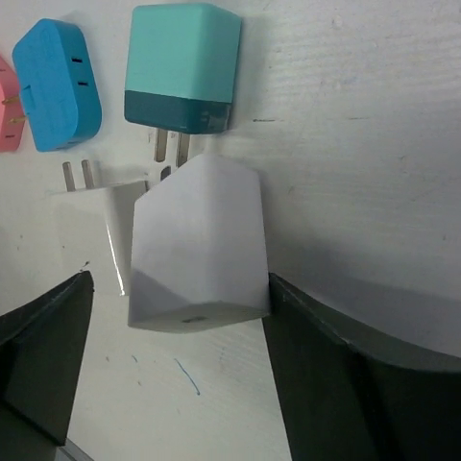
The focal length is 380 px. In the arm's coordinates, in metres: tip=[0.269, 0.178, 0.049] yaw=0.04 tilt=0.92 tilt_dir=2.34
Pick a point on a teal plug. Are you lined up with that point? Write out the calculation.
Teal plug: at (185, 67)
Spot straight below the gripper: (175, 281)
Gap right in the image ≈ 0.001 m
Gap up in the image ≈ 0.079 m
Image right, in the arm's axes = (cos(yaw), sin(yaw)) = (cos(0.04), sin(0.04)) = (0.999, 0.040)
Image up, in the arm's axes = (-sin(yaw), cos(yaw)) = (-0.040, 0.999)
Move = gap right × image right + gap up × image up = 0.001 × (0.999, 0.040) + 0.079 × (-0.040, 0.999) = (-0.002, 0.079) m
New position = tip + move = (0.269, 0.178) + (-0.002, 0.079) = (0.267, 0.257) m
Length of the move = √((-0.002)² + 0.079²) = 0.079 m
Lined up (within 0.02 m)? 0.079 ≥ 0.02, so no
